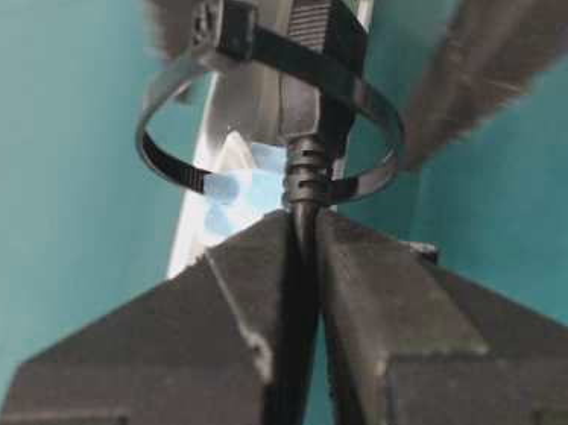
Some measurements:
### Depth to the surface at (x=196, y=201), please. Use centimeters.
About 18.5 centimeters

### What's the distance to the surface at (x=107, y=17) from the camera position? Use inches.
About 9.1 inches

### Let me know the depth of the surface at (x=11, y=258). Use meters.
About 0.209 meters

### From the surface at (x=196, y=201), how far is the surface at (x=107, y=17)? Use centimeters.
About 6.8 centimeters

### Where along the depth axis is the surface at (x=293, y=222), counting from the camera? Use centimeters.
About 14.1 centimeters

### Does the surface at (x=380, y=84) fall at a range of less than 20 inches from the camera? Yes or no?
Yes

